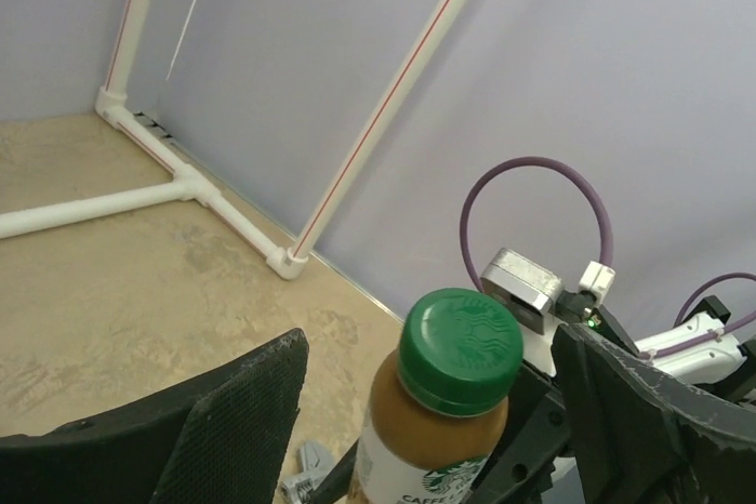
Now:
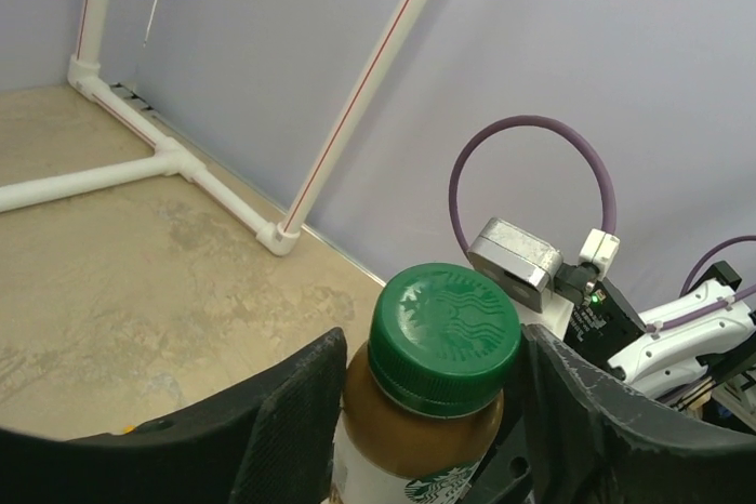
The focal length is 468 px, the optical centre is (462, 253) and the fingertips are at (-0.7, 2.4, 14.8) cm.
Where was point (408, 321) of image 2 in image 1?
[431, 336]
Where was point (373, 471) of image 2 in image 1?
[395, 462]
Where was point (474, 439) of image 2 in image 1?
[483, 438]
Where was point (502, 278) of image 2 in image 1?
[509, 302]
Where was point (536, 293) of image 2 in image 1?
[539, 316]
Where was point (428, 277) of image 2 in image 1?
[448, 300]
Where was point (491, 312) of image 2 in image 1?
[500, 330]
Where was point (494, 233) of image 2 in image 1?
[504, 261]
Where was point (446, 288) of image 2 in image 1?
[463, 309]
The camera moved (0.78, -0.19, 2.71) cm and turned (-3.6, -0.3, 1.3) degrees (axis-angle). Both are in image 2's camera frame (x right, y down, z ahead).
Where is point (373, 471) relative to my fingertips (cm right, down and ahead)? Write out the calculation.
In image 1: (395, 462)
Lens distortion: small
With the camera's turn undone = (395, 462) rotated by (3.6, 0.3, -1.3) degrees = (403, 429)
Parallax in y = 429 - 471 = -42 px
Pixels from centre = 429 - 253 = 176 px
Depth = (focal length * move down - pixels from centre * move ahead) / parallax = (468 * (-0.19) - 176 * 2.71) / (-42) = (-88.92 - 476.96) / (-42) = -565.88 / (-42) = 13.5 cm
Right of the camera = (x - centre x) * depth / focal length = (373 - 462) * 13.5 / 468 = -2.6 cm
Down from the camera = (y - centre y) * depth / focal length = (471 - 253) * 13.5 / 468 = 6.3 cm
From the fingertips = (right, down, depth) - fingertips = (-2.6, 6.3, 13.5) - (-0.7, 2.4, 14.8) = (-1.9, 3.9, -1.3) cm
Between the fingers? maybe
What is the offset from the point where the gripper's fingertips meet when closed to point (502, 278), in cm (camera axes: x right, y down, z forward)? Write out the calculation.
In image 1: (509, 302)
Lens distortion: small
With the camera's turn undone = (509, 302) rotated by (3.6, 0.3, -1.3) degrees = (512, 271)
Parallax in x = 512 - 502 = 10 px
Pixels from centre = 512 - 462 = 50 px
Depth = (focal length * move right - pixels from centre * move ahead) / parallax = (468 * 0.78 - 50 * 2.71) / 10 = (365.04 - 135.5) / 10 = 229.54 / 10 = 23.0 cm
Right of the camera = (x - centre x) * depth / focal length = (502 - 462) * 23.0 / 468 = 2.0 cm
Down from the camera = (y - centre y) * depth / focal length = (278 - 253) * 23.0 / 468 = 1.2 cm
From the fingertips = (right, down, depth) - fingertips = (2.0, 1.2, 23.0) - (-0.7, 2.4, 14.8) = (2.7, -1.2, 8.2) cm
Between the fingers? no
